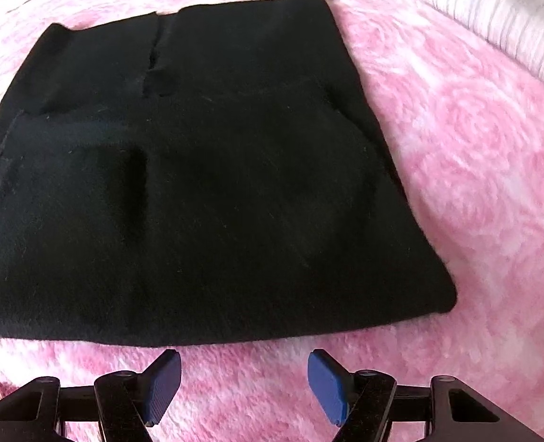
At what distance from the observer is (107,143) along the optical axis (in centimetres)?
25.1

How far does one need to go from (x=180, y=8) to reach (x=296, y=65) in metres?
0.225

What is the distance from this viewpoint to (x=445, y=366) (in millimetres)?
202

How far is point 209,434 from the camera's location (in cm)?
16.9

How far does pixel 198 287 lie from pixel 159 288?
0.078 feet

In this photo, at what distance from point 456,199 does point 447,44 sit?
271 mm

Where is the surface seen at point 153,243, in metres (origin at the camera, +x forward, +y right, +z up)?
(0.212, -0.073, -0.013)

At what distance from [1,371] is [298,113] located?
29.7cm

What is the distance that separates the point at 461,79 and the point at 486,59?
0.098 m

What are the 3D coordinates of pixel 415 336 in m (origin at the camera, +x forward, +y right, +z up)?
(0.212, 0.096, -0.072)

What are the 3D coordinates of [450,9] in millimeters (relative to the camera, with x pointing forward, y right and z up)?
(433, 283, 341)

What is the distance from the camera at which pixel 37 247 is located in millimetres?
207

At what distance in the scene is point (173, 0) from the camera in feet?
1.435

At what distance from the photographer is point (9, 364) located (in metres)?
0.182

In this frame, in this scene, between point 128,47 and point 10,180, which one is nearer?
point 10,180

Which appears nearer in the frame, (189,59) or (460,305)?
(460,305)

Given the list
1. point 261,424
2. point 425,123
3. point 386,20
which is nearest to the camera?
point 261,424

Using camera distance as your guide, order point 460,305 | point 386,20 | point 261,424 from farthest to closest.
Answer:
point 386,20, point 460,305, point 261,424

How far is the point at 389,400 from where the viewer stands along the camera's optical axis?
0.076 meters

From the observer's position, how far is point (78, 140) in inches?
9.92

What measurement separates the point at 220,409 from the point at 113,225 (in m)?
0.135

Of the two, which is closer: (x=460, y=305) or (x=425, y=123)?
(x=460, y=305)

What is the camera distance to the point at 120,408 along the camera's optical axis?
0.067 metres
